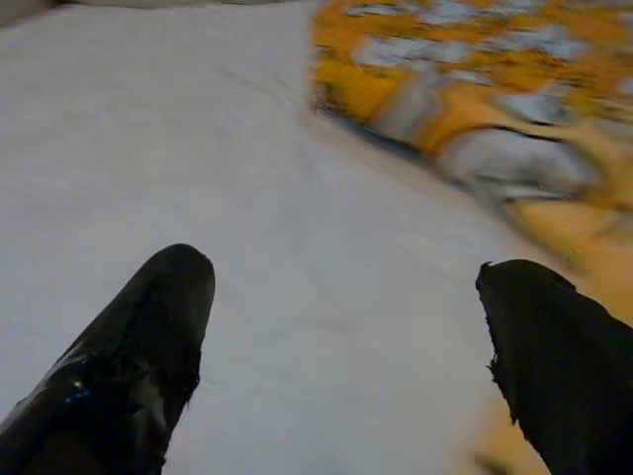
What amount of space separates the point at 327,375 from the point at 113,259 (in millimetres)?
205

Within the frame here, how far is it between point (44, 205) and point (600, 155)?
49.9 centimetres

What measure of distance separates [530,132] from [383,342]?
21.6 centimetres

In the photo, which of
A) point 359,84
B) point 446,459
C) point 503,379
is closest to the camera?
point 503,379

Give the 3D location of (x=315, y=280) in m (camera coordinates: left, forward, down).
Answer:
(0.001, 0.305, 0.034)

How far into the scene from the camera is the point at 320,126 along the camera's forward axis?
493 mm

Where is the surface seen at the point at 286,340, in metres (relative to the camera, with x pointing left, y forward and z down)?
(0.020, 0.267, 0.069)

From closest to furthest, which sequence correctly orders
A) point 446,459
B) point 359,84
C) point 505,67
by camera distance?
point 446,459 → point 359,84 → point 505,67

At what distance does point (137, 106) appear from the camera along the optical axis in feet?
1.849

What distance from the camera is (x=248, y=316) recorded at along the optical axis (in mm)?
283

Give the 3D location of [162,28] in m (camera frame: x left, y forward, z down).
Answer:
(0.335, 0.868, -0.454)

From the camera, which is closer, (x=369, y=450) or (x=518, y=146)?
(x=369, y=450)

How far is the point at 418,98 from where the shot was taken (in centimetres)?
38.6

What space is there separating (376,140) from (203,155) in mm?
198

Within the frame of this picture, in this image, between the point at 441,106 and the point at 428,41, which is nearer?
the point at 441,106

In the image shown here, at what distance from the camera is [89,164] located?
44.7 cm

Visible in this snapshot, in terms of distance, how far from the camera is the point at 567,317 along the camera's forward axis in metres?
0.072

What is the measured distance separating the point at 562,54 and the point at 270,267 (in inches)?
24.05

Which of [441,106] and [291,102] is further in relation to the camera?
[291,102]

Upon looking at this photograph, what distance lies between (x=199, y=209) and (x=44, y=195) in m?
0.169

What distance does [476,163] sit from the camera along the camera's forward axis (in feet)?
1.155

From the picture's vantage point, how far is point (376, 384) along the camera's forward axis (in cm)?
24.3

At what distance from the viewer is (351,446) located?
0.220m
